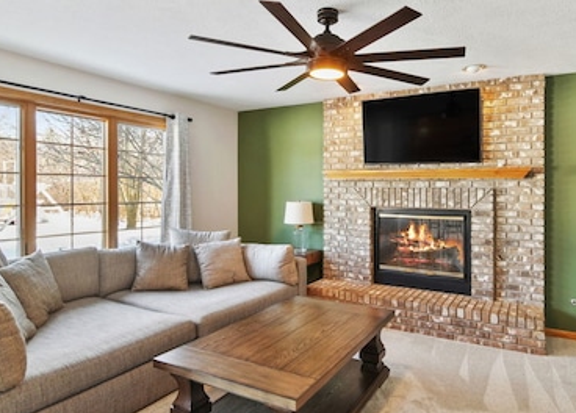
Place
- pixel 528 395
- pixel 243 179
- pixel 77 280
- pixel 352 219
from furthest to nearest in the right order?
pixel 243 179 > pixel 352 219 > pixel 77 280 > pixel 528 395

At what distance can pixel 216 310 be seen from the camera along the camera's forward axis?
3.12 metres

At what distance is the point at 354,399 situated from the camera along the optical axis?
2444 millimetres

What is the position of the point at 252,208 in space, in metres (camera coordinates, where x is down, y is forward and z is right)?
(0.02, 5.54, -0.44)

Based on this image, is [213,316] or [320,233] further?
[320,233]

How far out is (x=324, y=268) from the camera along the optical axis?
481 cm

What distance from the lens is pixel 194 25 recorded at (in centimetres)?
264

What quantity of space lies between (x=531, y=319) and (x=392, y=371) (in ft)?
4.27

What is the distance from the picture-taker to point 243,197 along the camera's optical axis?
5.62m

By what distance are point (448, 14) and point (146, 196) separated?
3470 millimetres

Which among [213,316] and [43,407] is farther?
[213,316]

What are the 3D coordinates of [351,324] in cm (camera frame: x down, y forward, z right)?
(75, 259, 42)

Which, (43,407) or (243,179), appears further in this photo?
(243,179)

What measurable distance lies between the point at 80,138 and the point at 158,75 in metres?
0.95

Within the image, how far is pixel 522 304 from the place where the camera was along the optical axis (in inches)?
143

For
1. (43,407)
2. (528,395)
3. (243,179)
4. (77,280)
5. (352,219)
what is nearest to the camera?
(43,407)

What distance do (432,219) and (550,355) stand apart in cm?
159

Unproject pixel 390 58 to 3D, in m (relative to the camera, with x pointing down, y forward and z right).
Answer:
(-0.77, 2.08, 0.54)

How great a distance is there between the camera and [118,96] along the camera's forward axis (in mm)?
4150

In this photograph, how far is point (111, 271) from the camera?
3.58m

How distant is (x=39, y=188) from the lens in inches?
145

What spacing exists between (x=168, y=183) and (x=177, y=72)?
1339 millimetres

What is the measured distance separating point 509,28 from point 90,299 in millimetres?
3625
